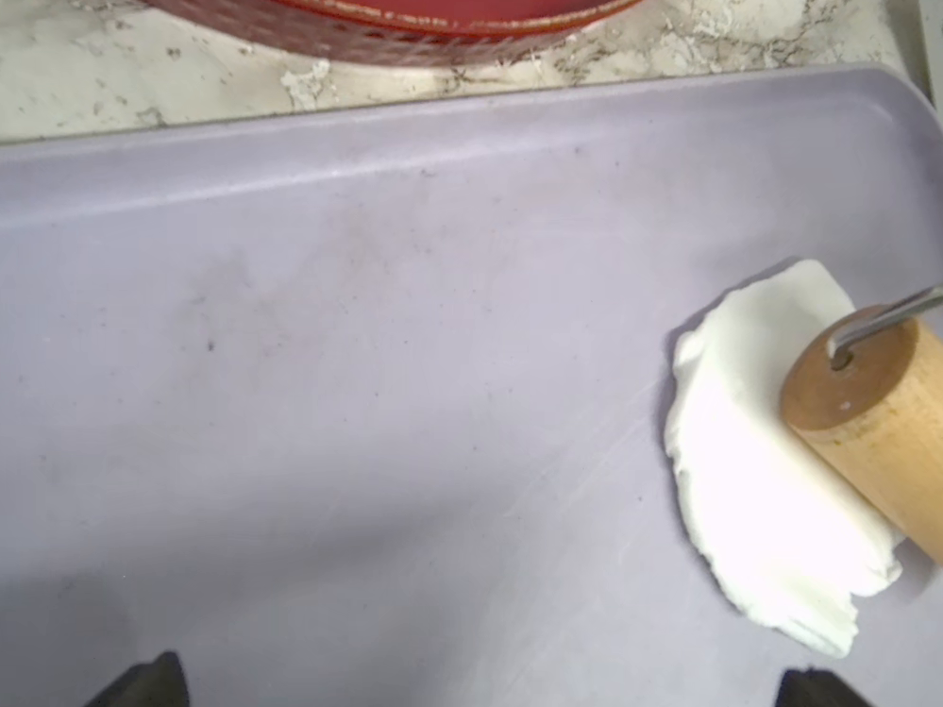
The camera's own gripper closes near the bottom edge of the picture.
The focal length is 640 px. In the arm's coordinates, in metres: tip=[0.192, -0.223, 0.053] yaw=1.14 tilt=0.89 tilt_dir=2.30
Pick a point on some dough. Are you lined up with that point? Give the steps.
Dough: pixel (793, 541)
Going straight down, the gripper lands at: (392, 663)
Error right in the picture ≈ 0.115 m
Error up in the picture ≈ 0.023 m
Picture right, in the arm's axes = (cos(yaw), sin(yaw)) = (cos(1.14), sin(1.14)) = (0.418, 0.909)
Picture up, in the arm's axes = (-sin(yaw), cos(yaw)) = (-0.909, 0.418)
Move = error right * picture right + error up * picture up = 0.115 * (0.418, 0.909) + 0.023 * (-0.909, 0.418) = (0.027, 0.114) m
Target = tip + move = (0.192, -0.223) + (0.027, 0.114) = (0.219, -0.109) m
Length of the move = sqrt(0.027^2 + 0.114^2) = 0.117 m
Lined up (within 0.02 m)? 0.117 >= 0.02, so no
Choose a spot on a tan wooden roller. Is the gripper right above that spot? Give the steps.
Tan wooden roller: pixel (900, 418)
Going straight down, the gripper lands at: (392, 663)
Error right in the picture ≈ 0.111 m
Error up in the picture ≈ 0.049 m
Picture right, in the arm's axes = (cos(yaw), sin(yaw)) = (cos(1.14), sin(1.14)) = (0.418, 0.909)
Picture up, in the arm's axes = (-sin(yaw), cos(yaw)) = (-0.909, 0.418)
Move = error right * picture right + error up * picture up = 0.111 * (0.418, 0.909) + 0.049 * (-0.909, 0.418) = (0.002, 0.121) m
Target = tip + move = (0.192, -0.223) + (0.002, 0.121) = (0.194, -0.102) m
Length of the move = sqrt(0.002^2 + 0.121^2) = 0.121 m
Lined up (within 0.02 m)? 0.121 >= 0.02, so no
